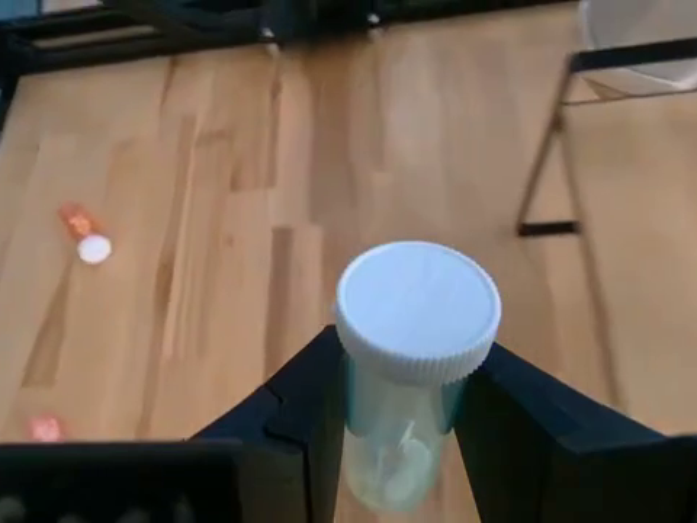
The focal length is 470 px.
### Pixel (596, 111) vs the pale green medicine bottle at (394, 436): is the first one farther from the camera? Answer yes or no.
yes

